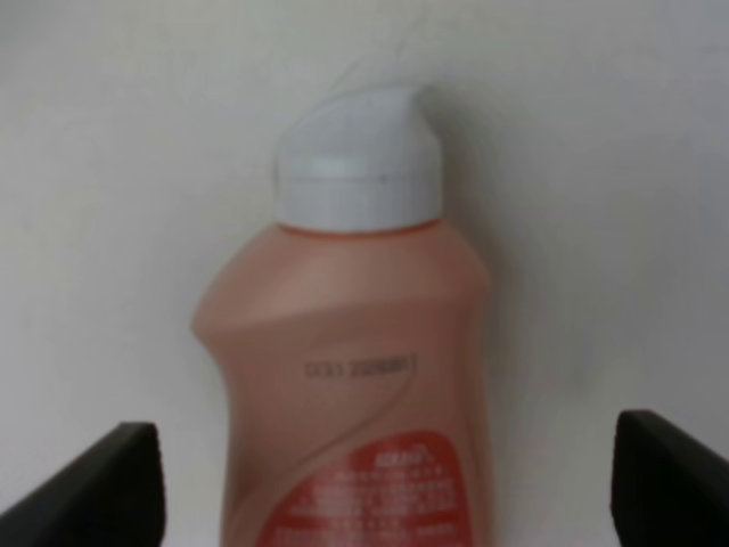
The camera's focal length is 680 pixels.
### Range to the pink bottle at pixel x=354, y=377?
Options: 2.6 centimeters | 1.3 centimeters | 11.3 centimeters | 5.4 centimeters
11.3 centimeters

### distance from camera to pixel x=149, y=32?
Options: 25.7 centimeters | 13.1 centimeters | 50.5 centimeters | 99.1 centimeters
13.1 centimeters

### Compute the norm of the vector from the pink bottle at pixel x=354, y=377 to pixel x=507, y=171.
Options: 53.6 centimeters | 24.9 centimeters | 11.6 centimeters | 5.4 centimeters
5.4 centimeters

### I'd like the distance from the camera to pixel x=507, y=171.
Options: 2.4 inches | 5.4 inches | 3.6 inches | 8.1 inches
5.4 inches

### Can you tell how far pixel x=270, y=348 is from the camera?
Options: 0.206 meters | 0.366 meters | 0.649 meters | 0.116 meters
0.116 meters

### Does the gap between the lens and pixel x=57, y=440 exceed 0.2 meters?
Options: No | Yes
No

